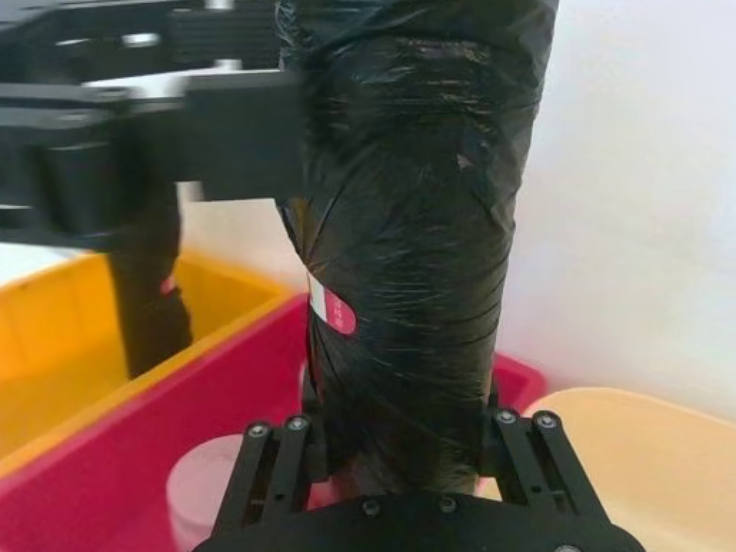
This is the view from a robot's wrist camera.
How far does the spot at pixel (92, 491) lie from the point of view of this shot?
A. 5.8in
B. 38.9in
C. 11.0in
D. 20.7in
C.

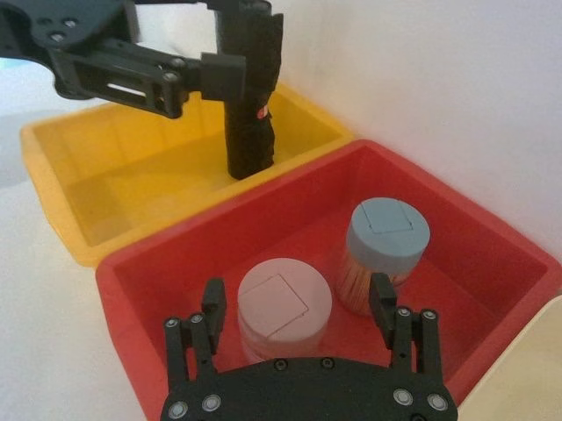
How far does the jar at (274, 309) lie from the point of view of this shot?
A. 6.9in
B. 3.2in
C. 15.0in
A.

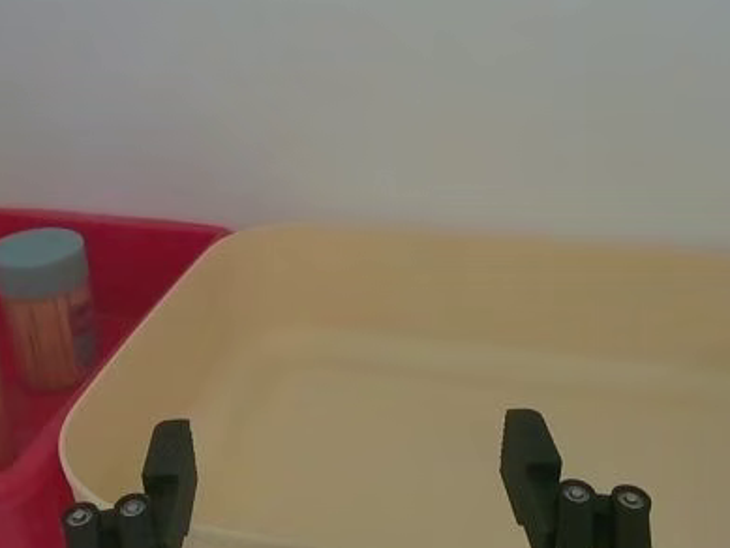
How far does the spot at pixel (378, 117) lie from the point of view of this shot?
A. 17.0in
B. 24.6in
A.

